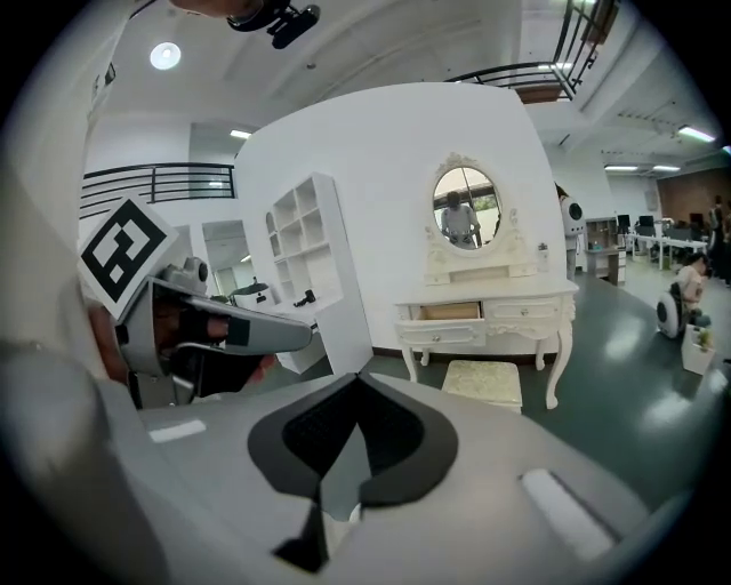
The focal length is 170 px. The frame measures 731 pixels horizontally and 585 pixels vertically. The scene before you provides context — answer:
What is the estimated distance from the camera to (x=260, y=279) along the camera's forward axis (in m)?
2.748

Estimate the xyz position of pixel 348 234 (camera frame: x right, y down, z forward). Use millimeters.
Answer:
(-138, -514, 1584)

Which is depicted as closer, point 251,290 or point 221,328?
point 221,328

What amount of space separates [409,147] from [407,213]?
50.4 centimetres

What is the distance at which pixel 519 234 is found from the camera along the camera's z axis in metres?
0.846

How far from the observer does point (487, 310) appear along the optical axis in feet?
2.476

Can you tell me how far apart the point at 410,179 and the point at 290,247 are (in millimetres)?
1415

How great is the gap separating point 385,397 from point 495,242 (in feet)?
4.154

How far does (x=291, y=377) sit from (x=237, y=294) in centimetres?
144.6

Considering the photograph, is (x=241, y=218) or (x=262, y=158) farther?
(x=241, y=218)

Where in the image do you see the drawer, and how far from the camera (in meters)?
(448,311), 0.924 meters

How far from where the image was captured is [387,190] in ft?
4.113

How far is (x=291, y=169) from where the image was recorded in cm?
172.2

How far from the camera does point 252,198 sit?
91.46 inches

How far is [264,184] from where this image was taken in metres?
2.078

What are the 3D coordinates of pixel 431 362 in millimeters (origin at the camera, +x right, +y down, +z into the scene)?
(604, 658, 1413)

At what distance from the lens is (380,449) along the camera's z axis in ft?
0.250

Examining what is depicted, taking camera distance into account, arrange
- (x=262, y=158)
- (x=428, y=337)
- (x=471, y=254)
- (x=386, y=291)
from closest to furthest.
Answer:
(x=428, y=337) < (x=471, y=254) < (x=386, y=291) < (x=262, y=158)
